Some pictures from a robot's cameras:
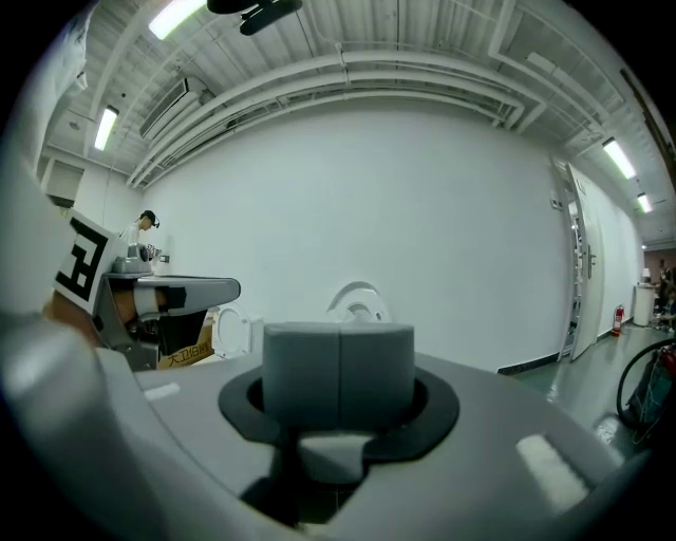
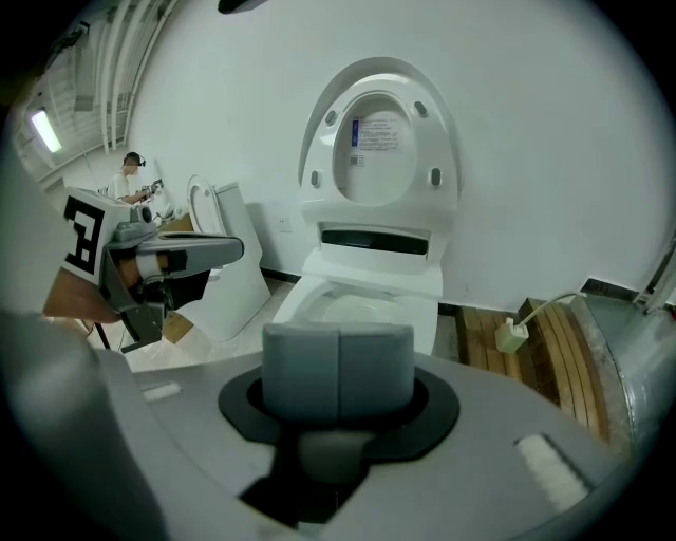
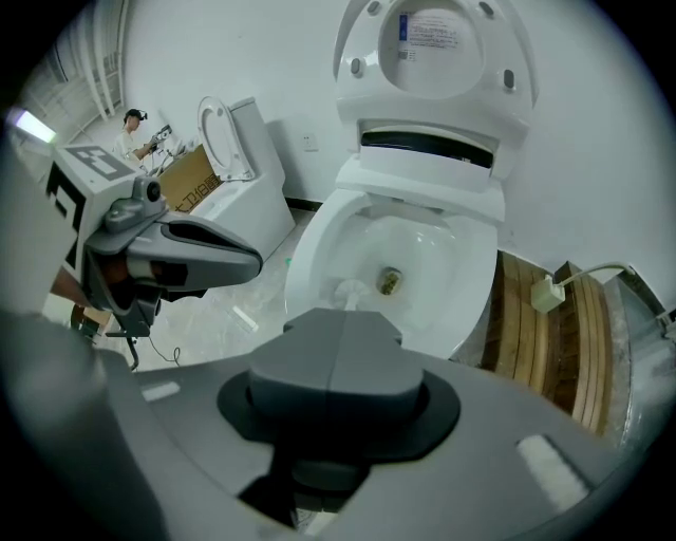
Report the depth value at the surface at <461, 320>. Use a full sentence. From the look of it, the surface at <461, 320> is 196 mm from the camera.
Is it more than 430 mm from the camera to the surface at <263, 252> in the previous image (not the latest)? Yes
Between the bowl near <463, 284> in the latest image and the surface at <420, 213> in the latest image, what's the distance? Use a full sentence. The real-world distance between the bowl near <463, 284> in the latest image and the surface at <420, 213> in the latest image is approximately 225 mm.
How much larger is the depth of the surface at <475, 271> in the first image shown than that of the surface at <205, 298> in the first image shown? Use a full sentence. The camera's distance to the surface at <475, 271> in the first image shown is greater than its distance to the surface at <205, 298> in the first image shown by 722 mm.
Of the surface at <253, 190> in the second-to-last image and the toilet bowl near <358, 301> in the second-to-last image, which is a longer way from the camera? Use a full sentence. Seen from the camera, of the surface at <253, 190> in the second-to-last image and the toilet bowl near <358, 301> in the second-to-last image the further one is the surface at <253, 190> in the second-to-last image.
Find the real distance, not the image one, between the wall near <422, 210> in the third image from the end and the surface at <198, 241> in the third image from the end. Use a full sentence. The distance separating the wall near <422, 210> in the third image from the end and the surface at <198, 241> in the third image from the end is roughly 1990 mm.
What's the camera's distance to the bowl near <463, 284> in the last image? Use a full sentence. The scene depth at the bowl near <463, 284> in the last image is 236 mm.
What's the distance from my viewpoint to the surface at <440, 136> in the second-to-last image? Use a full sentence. From the look of it, the surface at <440, 136> in the second-to-last image is 250 mm from the camera.
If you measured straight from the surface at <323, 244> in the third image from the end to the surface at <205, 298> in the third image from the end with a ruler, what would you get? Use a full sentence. distance from the surface at <323, 244> in the third image from the end to the surface at <205, 298> in the third image from the end is roughly 920 mm
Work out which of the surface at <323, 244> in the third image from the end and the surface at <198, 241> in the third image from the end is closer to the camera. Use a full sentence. Comparing the surface at <323, 244> in the third image from the end with the surface at <198, 241> in the third image from the end, the nearer to the camera is the surface at <323, 244> in the third image from the end.
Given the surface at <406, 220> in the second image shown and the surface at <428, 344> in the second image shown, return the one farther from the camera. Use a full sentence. Between the surface at <428, 344> in the second image shown and the surface at <406, 220> in the second image shown, the one that lies farther from the camera is the surface at <406, 220> in the second image shown.
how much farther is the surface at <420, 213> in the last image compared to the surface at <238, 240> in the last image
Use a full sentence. The distance from the camera to the surface at <420, 213> in the last image exceeds that to the surface at <238, 240> in the last image by 250 mm.
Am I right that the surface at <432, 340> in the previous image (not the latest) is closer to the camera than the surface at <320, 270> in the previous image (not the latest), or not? Yes
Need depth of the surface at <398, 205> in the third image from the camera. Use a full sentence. Relative to the camera, the surface at <398, 205> in the third image sits at a depth of 397 mm.
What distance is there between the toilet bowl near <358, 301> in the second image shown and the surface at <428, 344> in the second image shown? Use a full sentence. distance from the toilet bowl near <358, 301> in the second image shown to the surface at <428, 344> in the second image shown is roughly 278 mm
